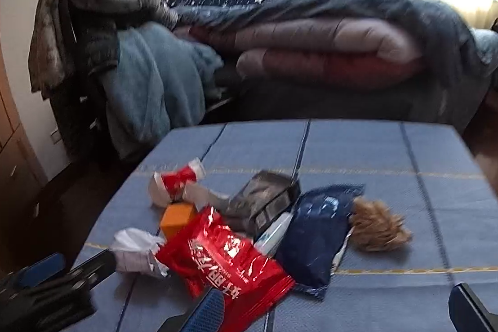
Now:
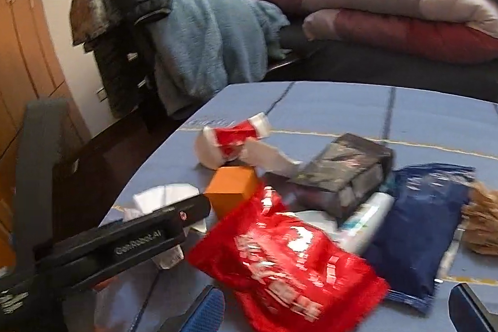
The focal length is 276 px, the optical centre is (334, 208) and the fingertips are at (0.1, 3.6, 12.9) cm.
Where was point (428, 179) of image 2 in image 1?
[320, 199]
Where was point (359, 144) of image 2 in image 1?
[271, 179]
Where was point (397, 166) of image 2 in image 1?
[303, 191]
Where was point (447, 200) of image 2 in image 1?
[336, 213]
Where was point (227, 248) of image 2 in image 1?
[182, 248]
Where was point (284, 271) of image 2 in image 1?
[218, 265]
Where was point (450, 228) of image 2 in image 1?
[339, 234]
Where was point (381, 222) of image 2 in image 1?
[282, 235]
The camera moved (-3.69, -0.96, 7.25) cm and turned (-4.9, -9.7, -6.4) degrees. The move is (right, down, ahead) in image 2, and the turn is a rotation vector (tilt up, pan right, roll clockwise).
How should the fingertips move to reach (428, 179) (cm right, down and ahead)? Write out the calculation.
Same point in image 1: (320, 199)
Lens distortion: small
With the camera's turn undone = (320, 199) rotated by (4.9, 9.7, 6.4) degrees = (369, 176)
Disparity in x = 369 - 428 = -59 px
Pixels from centre = 369 - 334 = 35 px
Depth = (focal length · move right - pixels from centre · move ahead) / disparity = (276 · (-3.69) - 35 · 7.25) / (-59) = (-1018.44 - 253.75) / (-59) = -1272.19 / (-59) = 21.6 cm
Right of the camera ≈ 7.6 cm
Down from the camera ≈ -2.4 cm
From the fingertips = (right, down, depth) - fingertips = (7.6, -2.4, 21.6) - (0.1, 3.6, 12.9) = (7.5, -6.0, 8.7) cm
Between the fingers? no
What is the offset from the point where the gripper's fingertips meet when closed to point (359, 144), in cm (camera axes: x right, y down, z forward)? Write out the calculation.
Same point in image 1: (271, 179)
Lens distortion: too large to triangulate
Depth ≈ 25.0 cm
Right of the camera = (x - centre x) · depth / focal length = (359 - 334) · 25.0 / 276 = 2.3 cm
Down from the camera = (y - centre y) · depth / focal length = (144 - 208) · 25.0 / 276 = -5.8 cm
From the fingertips = (right, down, depth) - fingertips = (2.3, -5.8, 25.0) - (0.1, 3.6, 12.9) = (2.2, -9.4, 12.1) cm
Between the fingers? no
